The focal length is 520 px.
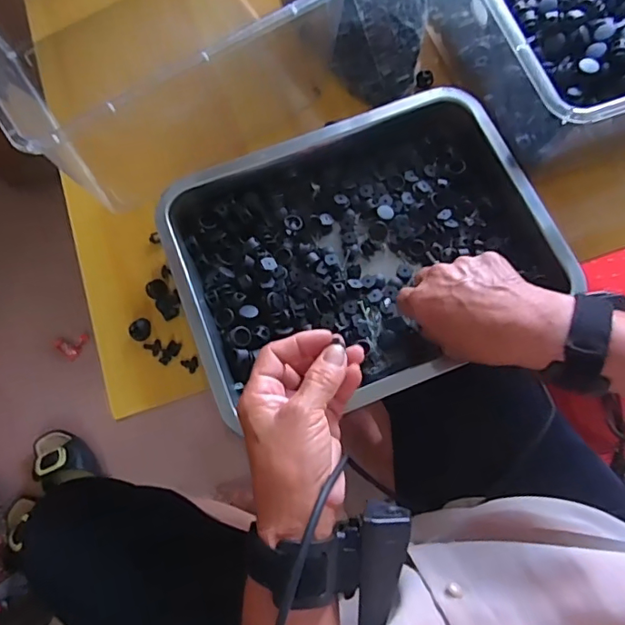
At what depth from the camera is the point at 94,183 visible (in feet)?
1.641

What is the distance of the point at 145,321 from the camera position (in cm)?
46.3

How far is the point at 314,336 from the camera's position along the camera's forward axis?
1.184ft

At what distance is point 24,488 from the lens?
914 mm

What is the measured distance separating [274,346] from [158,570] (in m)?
0.297

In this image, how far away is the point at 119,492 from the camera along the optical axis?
1.677 ft

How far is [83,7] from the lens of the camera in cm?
59.3

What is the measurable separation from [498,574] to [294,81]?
485 mm

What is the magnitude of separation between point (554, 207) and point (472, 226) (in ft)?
0.501

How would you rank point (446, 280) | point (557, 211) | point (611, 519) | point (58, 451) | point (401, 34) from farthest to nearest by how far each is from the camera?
point (58, 451) > point (557, 211) > point (401, 34) > point (611, 519) > point (446, 280)

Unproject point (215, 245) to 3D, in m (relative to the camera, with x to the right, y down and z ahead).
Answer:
(-0.088, -0.061, 0.475)

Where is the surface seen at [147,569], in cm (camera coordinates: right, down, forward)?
(-15.7, 24.5, 50.1)

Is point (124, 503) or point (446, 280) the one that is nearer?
point (446, 280)

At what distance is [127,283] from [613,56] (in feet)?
1.547

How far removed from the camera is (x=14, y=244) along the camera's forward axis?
3.744ft

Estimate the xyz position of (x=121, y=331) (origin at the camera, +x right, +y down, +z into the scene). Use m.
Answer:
(-0.171, 0.017, 0.469)

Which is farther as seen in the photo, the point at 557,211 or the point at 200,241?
the point at 557,211

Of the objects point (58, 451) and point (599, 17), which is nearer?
point (599, 17)

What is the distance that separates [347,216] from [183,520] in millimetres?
354

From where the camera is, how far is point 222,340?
0.443 metres

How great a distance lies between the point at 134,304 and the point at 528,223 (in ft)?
1.181

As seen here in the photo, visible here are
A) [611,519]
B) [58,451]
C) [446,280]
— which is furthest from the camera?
[58,451]

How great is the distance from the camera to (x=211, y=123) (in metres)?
0.547
